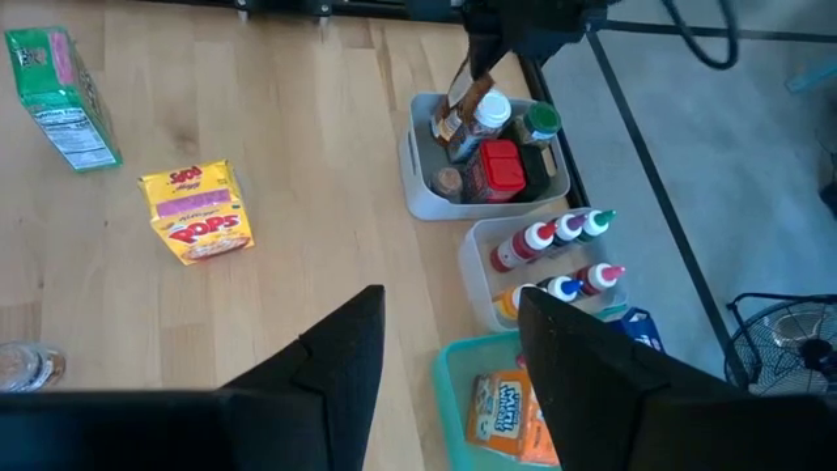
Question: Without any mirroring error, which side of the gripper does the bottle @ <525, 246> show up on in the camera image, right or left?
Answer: right

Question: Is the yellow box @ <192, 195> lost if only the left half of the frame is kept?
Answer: no

